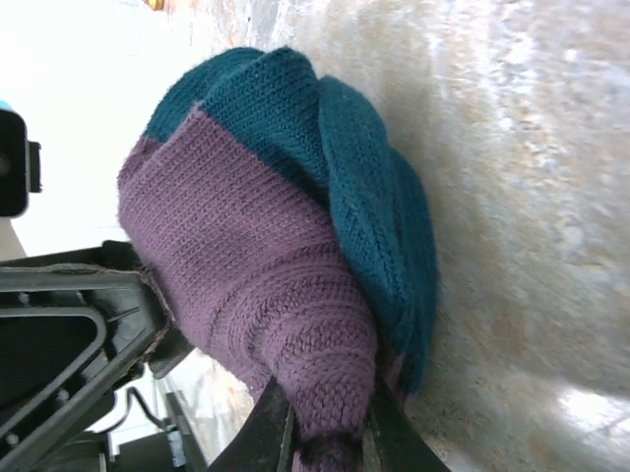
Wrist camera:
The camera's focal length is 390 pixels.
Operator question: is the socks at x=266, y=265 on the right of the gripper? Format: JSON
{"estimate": false}
